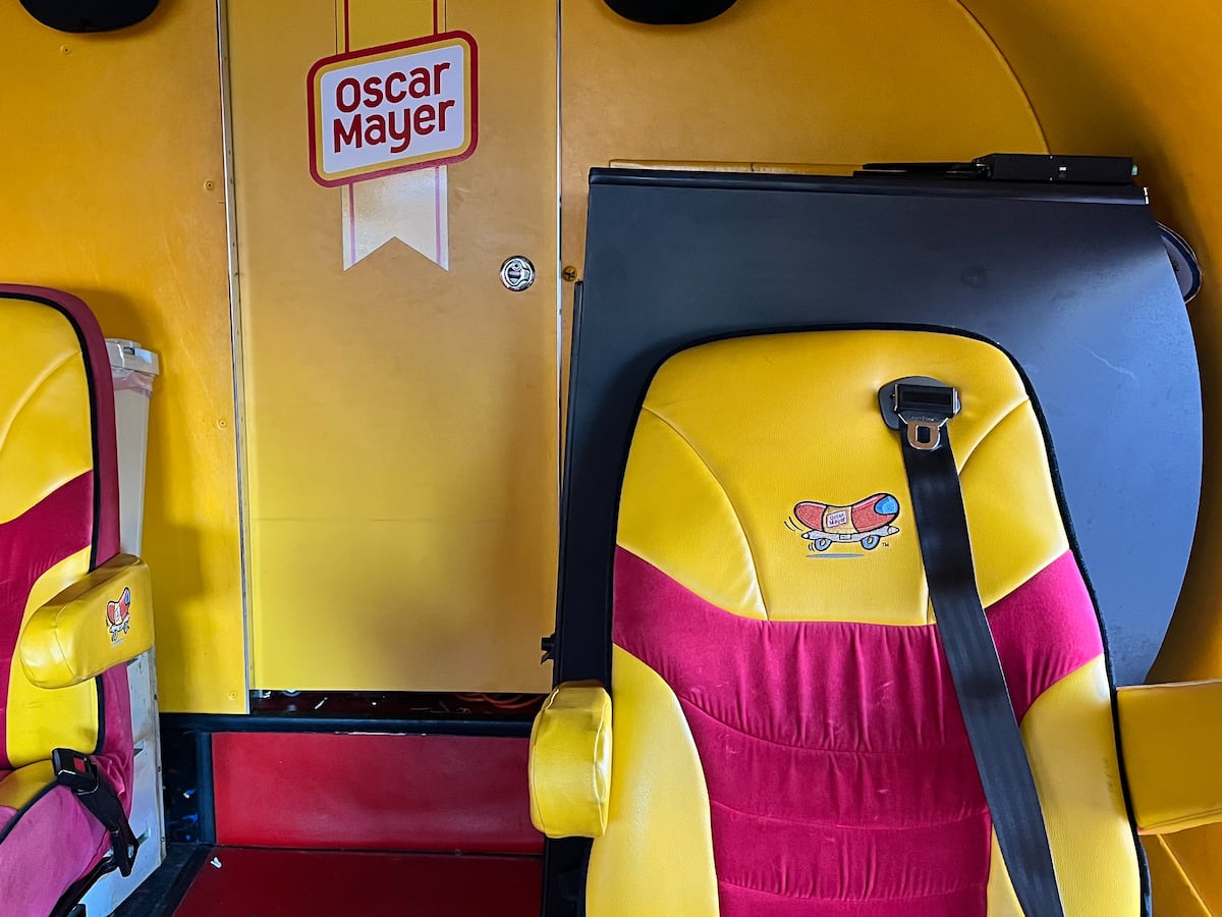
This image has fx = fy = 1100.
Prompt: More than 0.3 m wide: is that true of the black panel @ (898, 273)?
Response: Yes

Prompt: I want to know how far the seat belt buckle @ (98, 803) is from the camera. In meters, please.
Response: About 1.48 m

